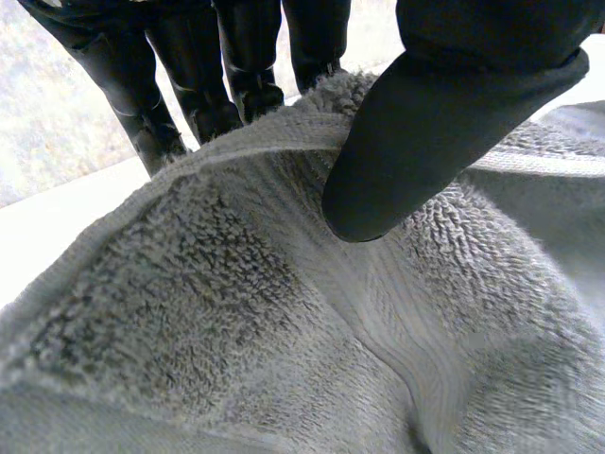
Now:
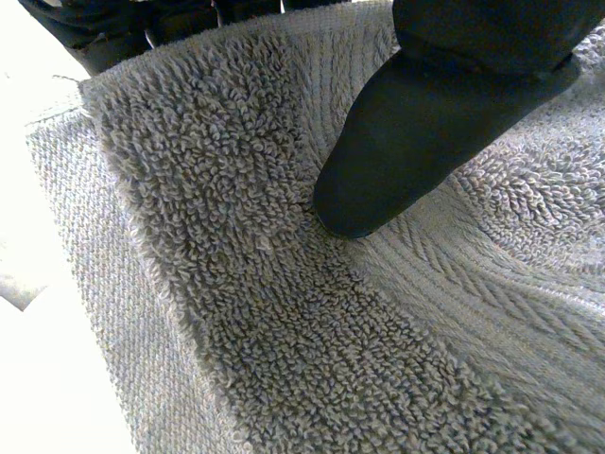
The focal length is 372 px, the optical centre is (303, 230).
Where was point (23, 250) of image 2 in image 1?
out of view
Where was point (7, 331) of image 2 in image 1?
out of view
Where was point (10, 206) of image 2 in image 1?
out of view
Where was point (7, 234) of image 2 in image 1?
out of view
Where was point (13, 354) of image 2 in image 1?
out of view
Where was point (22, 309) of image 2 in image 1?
out of view
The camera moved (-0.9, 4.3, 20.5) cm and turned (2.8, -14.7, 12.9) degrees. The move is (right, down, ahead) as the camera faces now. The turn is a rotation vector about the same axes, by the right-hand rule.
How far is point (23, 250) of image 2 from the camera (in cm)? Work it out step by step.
In image 1: out of view, so can't triangulate
Depth by eye ≈ 49.2 cm
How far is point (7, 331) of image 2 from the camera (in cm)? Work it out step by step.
In image 1: out of view, so can't triangulate
Depth by eye ≈ 44.2 cm
